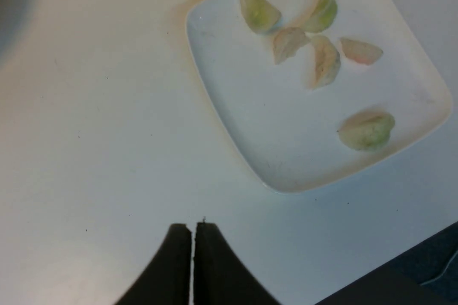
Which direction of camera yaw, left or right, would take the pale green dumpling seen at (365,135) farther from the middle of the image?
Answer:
Left.
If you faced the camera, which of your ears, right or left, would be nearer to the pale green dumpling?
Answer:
Left.
